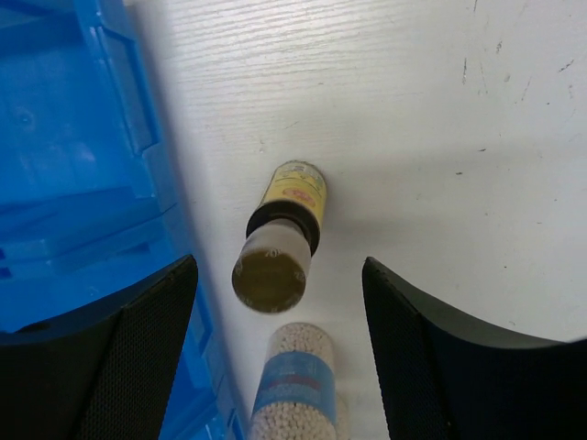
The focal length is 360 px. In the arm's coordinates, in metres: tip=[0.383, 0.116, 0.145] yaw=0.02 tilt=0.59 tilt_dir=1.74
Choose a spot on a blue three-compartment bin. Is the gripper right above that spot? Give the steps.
Blue three-compartment bin: pixel (73, 165)
Spot straight below the gripper: (278, 265)
Error right in the picture ≈ -0.181 m
Error up in the picture ≈ 0.021 m
Picture right, in the arm's axes = (cos(yaw), sin(yaw)) = (cos(0.02), sin(0.02)) = (1.000, 0.020)
Picture up, in the arm's axes = (-sin(yaw), cos(yaw)) = (-0.020, 1.000)
Move = error right × picture right + error up × picture up = -0.181 × (1.000, 0.020) + 0.021 × (-0.020, 1.000) = (-0.181, 0.017) m
Target = tip + move = (0.383, 0.116) + (-0.181, 0.017) = (0.202, 0.133) m
Distance to move = √((-0.181)² + 0.017²) = 0.182 m
Lined up (within 0.02 m)? 0.182 ≥ 0.02, so no
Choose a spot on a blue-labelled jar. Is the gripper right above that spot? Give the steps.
Blue-labelled jar: pixel (293, 385)
Spot straight below the gripper: (278, 265)
Error right in the picture ≈ 0.002 m
Error up in the picture ≈ -0.116 m
Picture right, in the arm's axes = (cos(yaw), sin(yaw)) = (cos(0.02), sin(0.02)) = (1.000, 0.020)
Picture up, in the arm's axes = (-sin(yaw), cos(yaw)) = (-0.020, 1.000)
Move = error right × picture right + error up × picture up = 0.002 × (1.000, 0.020) + (-0.116) × (-0.020, 1.000) = (0.004, -0.116) m
Target = tip + move = (0.383, 0.116) + (0.004, -0.116) = (0.387, 0.000) m
Distance to move = √(0.004² + (-0.116)²) = 0.116 m
Lined up (within 0.02 m)? 0.116 ≥ 0.02, so no
